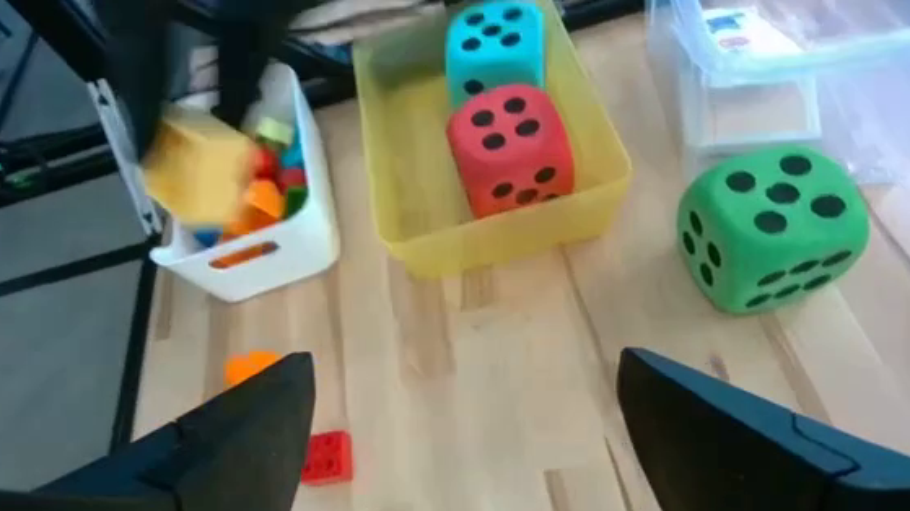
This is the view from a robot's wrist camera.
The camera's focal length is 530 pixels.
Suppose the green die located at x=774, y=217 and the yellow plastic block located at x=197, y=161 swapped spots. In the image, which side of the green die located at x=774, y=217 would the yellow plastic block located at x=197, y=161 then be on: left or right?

Right

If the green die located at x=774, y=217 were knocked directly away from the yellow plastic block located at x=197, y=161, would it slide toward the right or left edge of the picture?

Right

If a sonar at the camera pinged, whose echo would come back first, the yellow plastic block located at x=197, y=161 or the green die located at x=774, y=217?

The yellow plastic block

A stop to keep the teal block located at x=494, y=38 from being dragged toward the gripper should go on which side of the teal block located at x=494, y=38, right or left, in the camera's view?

Left

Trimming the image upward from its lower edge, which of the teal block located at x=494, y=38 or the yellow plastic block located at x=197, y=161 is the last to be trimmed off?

The teal block

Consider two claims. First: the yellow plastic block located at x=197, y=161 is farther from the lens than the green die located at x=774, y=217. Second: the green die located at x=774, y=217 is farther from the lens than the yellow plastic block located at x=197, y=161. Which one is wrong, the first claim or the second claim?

The first claim

